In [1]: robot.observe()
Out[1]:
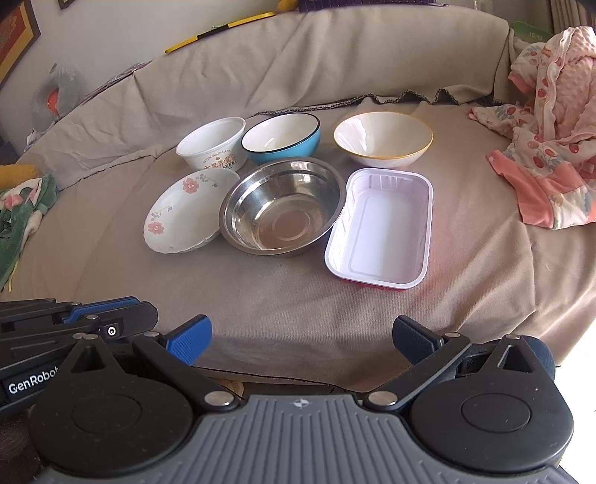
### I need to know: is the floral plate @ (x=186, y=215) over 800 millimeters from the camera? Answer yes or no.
No.

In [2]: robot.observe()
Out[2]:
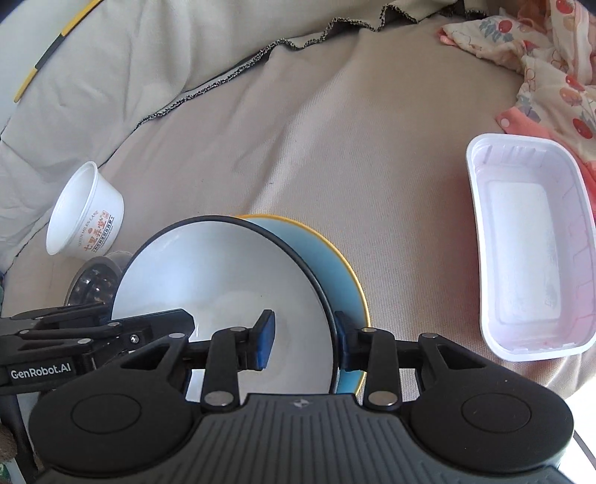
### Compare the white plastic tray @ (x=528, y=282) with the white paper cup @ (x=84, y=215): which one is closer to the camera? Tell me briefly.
It looks like the white plastic tray is nearer.

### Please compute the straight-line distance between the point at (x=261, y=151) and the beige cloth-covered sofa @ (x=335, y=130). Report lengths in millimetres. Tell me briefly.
Close to 81 millimeters.

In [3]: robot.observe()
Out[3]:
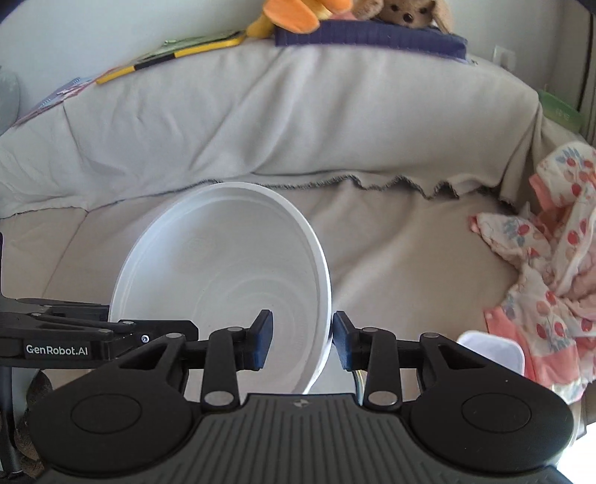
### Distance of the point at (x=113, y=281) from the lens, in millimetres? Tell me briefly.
Roughly 399 millimeters from the viewpoint.

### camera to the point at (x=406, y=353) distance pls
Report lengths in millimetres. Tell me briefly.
85 millimeters or so.

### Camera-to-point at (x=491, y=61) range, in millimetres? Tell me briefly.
It's 511 millimeters away.

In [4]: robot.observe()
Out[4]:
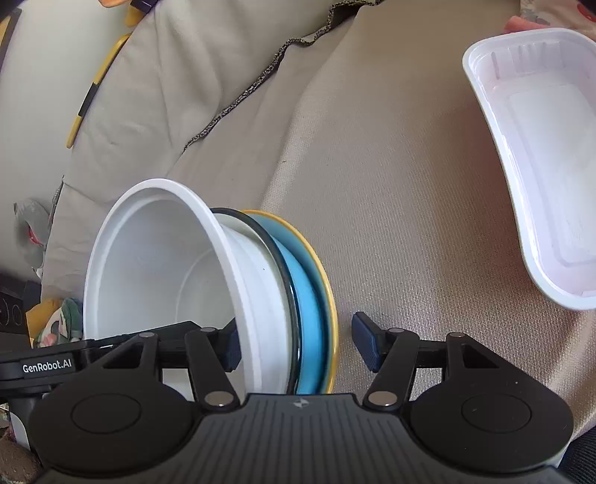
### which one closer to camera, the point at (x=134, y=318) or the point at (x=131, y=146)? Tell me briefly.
The point at (x=134, y=318).

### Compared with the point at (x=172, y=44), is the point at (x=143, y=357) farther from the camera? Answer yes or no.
No.

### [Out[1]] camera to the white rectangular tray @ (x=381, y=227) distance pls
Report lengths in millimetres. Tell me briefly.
Roughly 358 millimeters.

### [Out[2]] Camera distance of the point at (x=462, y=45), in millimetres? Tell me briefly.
It's 251 millimeters away.

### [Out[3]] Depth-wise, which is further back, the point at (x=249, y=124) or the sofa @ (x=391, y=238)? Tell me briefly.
The point at (x=249, y=124) is farther.

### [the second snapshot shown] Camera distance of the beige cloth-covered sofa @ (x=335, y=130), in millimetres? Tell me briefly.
The beige cloth-covered sofa @ (x=335, y=130) sits about 263 millimeters away.

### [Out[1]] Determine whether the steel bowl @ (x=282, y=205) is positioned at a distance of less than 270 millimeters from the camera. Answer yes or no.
No.

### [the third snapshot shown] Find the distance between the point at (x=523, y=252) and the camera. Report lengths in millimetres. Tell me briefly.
About 361 millimeters.

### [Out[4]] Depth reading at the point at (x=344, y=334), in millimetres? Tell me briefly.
167 millimeters.

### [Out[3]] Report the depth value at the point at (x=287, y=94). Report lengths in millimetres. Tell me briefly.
Depth: 433 millimeters.

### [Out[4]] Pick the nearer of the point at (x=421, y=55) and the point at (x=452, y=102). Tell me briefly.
Closer: the point at (x=452, y=102)

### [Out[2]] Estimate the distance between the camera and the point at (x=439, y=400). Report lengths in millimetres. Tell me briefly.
It's 51 millimeters away.

